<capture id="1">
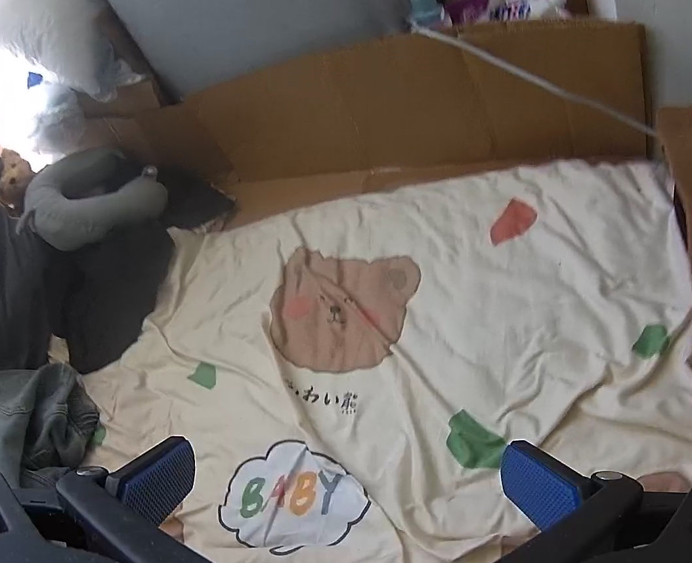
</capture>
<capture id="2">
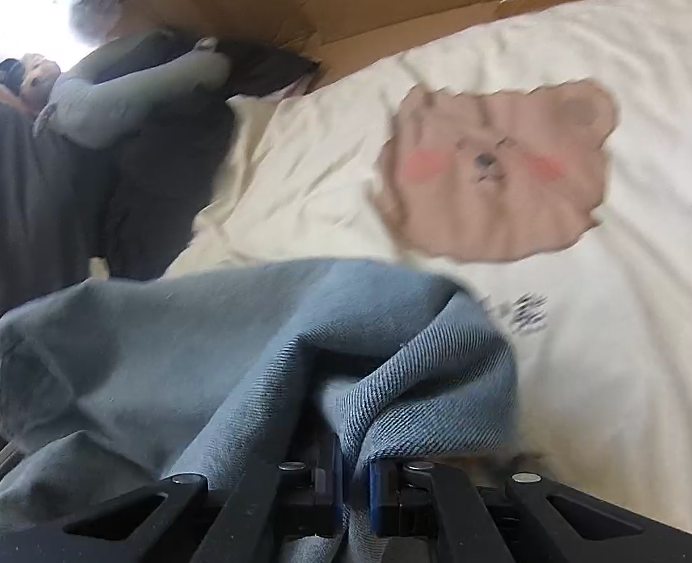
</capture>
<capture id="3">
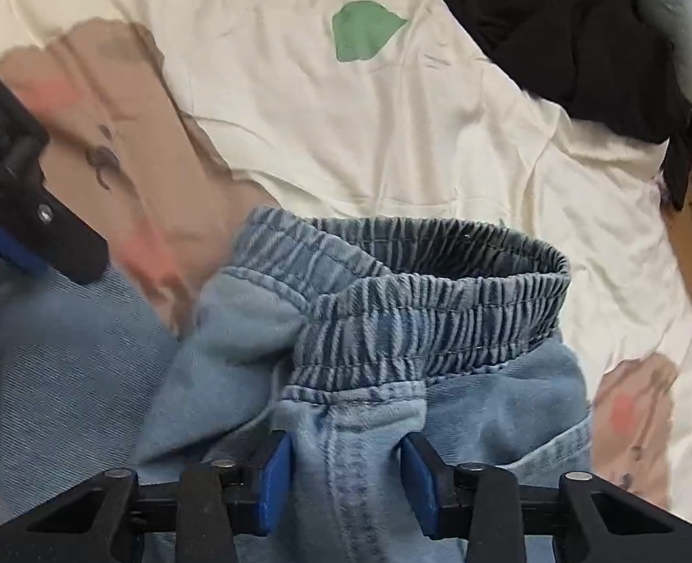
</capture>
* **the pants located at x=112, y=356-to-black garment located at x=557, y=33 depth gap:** 7.6 in.
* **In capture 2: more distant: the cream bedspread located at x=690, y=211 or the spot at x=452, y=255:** The spot at x=452, y=255.
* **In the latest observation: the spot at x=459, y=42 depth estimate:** 14.6 in.
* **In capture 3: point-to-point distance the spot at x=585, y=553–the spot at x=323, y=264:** 6.1 in.
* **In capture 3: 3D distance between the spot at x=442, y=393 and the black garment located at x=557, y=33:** 15.0 in.
